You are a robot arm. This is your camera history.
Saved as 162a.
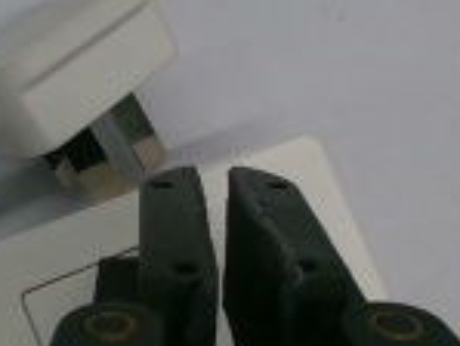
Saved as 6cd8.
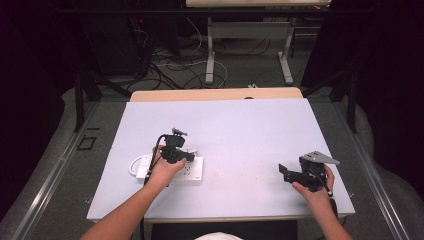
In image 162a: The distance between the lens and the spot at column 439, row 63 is 178 mm.
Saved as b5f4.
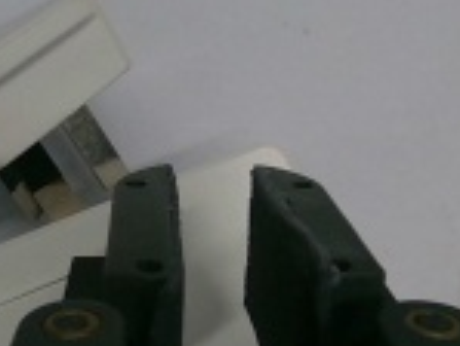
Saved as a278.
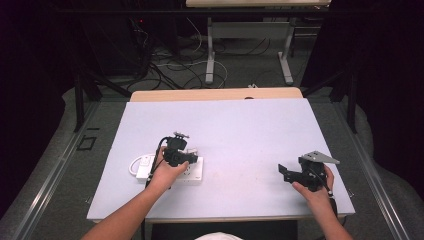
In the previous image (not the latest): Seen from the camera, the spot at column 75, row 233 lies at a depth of 107 mm.
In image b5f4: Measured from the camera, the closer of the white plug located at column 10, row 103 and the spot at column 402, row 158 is the white plug located at column 10, row 103.
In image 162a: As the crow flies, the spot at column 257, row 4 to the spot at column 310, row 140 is 47 mm.
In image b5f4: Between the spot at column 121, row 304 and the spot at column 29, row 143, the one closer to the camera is the spot at column 121, row 304.
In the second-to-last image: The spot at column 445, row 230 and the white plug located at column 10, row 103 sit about 109 mm from each other.
